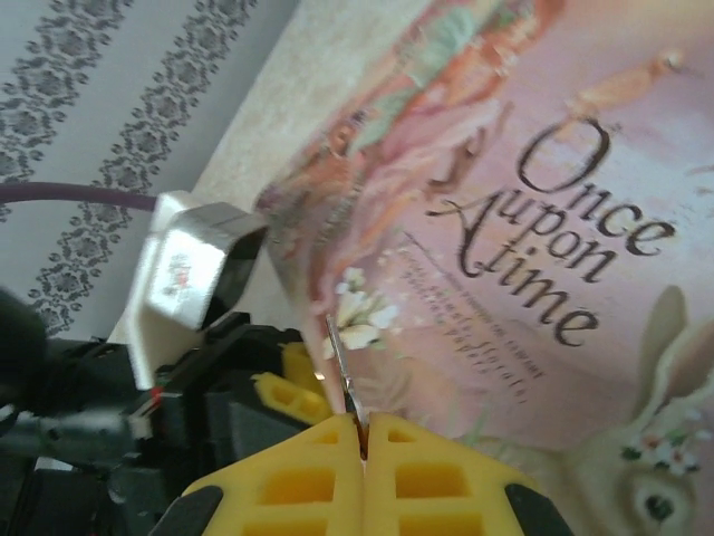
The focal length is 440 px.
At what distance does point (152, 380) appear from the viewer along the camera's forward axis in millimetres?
177

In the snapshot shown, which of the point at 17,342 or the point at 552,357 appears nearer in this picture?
the point at 552,357

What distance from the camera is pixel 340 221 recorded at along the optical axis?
201mm

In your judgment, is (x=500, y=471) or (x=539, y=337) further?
(x=539, y=337)

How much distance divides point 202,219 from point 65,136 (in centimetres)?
56.6

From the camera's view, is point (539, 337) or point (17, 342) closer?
point (539, 337)

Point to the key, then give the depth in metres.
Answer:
[339,363], 0.163 metres

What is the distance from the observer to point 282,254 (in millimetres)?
224

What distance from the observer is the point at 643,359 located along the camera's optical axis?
101 mm

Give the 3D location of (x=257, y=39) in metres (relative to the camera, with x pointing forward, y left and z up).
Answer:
(0.687, 0.158, 0.368)

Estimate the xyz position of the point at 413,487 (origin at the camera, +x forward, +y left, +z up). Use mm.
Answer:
(71, -9, -35)

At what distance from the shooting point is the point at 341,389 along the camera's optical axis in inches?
6.36

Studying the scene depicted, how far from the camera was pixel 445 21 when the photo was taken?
20.6 cm

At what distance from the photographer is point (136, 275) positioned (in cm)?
68.7

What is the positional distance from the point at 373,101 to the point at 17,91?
1.833 ft

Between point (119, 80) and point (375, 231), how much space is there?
0.594m

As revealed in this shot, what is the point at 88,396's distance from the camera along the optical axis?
0.188m
